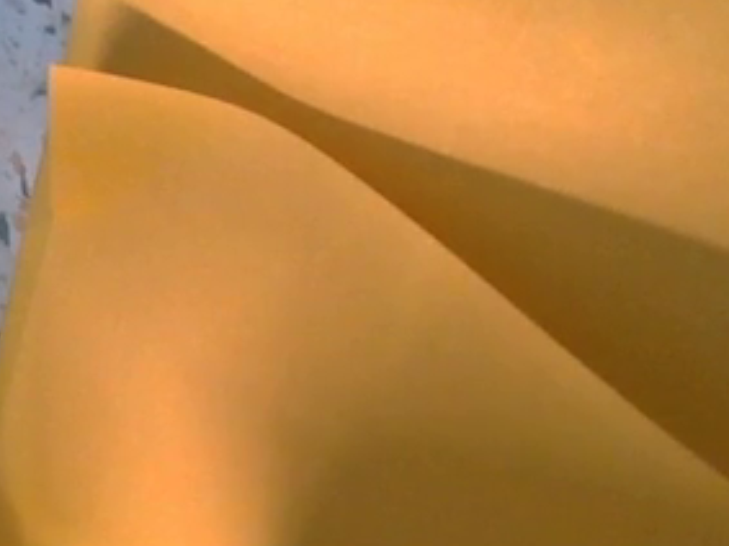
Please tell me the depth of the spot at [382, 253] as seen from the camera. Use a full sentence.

In this image, the depth of the spot at [382, 253] is roughly 8.0 cm.

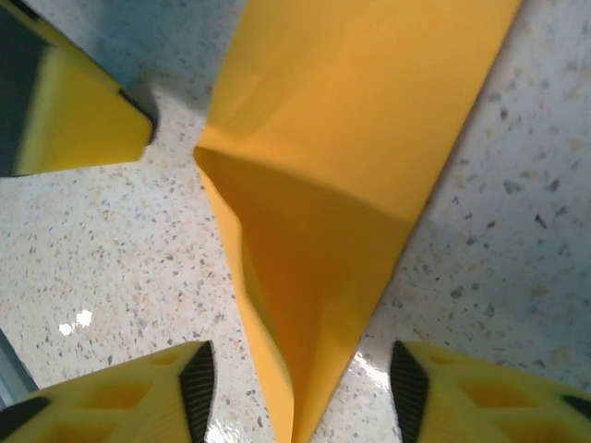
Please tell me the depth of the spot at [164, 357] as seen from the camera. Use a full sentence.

In this image, the depth of the spot at [164, 357] is roughly 8.1 cm.

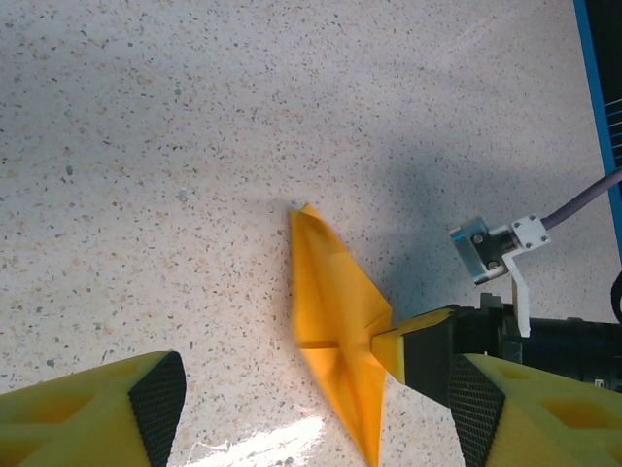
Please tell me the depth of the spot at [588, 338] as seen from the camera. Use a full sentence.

In this image, the depth of the spot at [588, 338] is roughly 22.8 cm.

